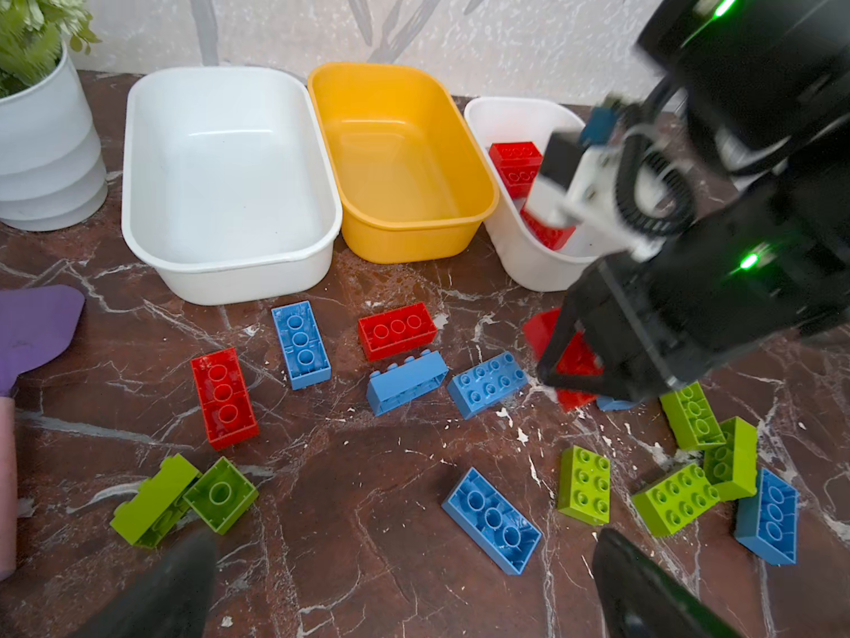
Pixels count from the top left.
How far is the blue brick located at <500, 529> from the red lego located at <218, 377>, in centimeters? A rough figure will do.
~23 cm

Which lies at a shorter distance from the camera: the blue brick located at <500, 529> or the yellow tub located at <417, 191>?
The blue brick

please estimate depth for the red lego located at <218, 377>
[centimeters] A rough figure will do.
~29 cm

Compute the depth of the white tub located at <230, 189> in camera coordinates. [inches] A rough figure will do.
~16 in

